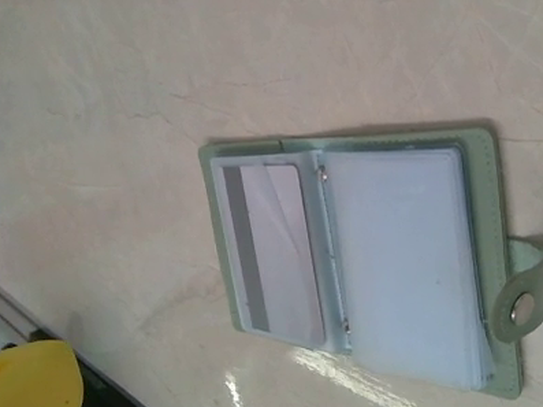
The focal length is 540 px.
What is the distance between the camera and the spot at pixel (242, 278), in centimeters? 28.4 cm.
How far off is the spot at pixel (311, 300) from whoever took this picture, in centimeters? 25.2 cm.
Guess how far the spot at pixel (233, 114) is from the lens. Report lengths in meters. 0.268 m.
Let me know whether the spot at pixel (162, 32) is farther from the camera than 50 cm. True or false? False.
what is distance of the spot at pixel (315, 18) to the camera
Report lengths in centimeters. 21.6 cm.
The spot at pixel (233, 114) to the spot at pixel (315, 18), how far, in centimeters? 7.1 cm.
